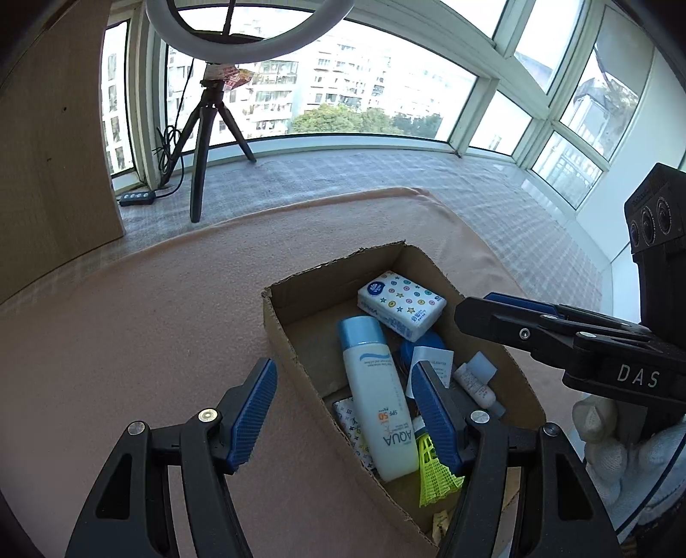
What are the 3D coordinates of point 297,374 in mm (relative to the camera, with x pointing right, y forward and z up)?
(-33, 181, -58)

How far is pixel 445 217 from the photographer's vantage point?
45.4 cm

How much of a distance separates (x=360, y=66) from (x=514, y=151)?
3.793ft

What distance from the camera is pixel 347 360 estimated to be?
214mm

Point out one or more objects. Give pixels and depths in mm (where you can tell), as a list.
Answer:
- cardboard box [287, 339]
- sunscreen bottle [377, 399]: 191 mm

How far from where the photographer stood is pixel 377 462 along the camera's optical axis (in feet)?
0.54

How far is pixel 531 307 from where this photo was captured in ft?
0.44

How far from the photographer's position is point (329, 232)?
350 mm

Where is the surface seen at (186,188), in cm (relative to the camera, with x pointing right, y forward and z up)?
(-25.8, 35.1, 17.1)

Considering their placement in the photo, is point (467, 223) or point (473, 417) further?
point (467, 223)

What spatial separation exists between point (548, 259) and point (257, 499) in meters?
0.73

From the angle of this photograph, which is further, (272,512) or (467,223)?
(467,223)

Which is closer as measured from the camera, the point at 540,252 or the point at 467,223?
the point at 467,223

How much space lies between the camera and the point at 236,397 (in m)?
0.08

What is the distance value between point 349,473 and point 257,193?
1.276ft

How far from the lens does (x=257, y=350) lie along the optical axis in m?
0.23

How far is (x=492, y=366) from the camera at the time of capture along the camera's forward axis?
0.23 meters

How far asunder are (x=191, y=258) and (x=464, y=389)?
0.34 metres
